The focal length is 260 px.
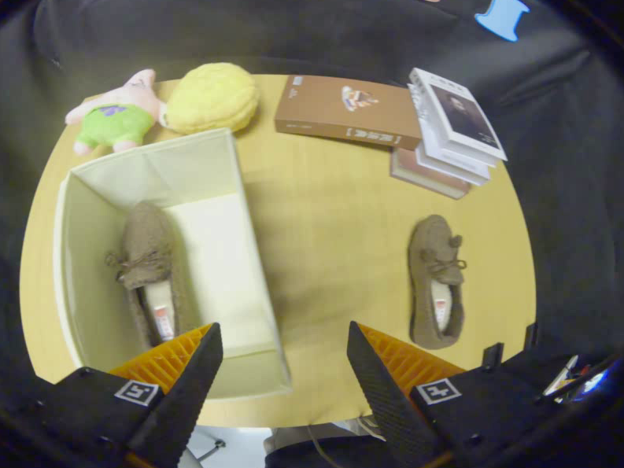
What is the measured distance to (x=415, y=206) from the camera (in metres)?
0.443

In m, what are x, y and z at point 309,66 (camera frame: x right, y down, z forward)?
(0.005, -0.540, 0.580)

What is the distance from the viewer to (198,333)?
0.120 metres

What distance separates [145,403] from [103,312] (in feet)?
0.733

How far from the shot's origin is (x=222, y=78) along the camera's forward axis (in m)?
0.333

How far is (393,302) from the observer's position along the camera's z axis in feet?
1.248

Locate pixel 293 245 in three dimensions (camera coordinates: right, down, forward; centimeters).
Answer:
(-2.8, 1.9, 38.3)

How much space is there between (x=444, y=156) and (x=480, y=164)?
95mm

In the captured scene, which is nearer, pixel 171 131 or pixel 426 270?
pixel 426 270

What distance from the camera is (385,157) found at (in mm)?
467

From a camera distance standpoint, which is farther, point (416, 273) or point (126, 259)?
point (416, 273)

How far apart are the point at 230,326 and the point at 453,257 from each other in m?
0.334

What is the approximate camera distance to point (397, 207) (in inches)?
17.12

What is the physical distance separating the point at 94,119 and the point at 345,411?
26.74 inches

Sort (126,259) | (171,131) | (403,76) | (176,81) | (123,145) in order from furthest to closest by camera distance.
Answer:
(403,76), (176,81), (171,131), (123,145), (126,259)

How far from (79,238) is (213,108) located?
0.285 m

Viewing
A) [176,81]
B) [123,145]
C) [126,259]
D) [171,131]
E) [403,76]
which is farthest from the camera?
[403,76]

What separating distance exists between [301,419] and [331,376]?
0.101 meters

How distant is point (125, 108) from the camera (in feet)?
0.957

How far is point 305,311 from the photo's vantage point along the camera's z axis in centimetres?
35.6

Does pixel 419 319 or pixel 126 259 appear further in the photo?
pixel 419 319

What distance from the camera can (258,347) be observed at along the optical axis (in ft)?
1.026

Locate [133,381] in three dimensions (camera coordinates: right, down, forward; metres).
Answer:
(-0.063, 0.062, 0.061)
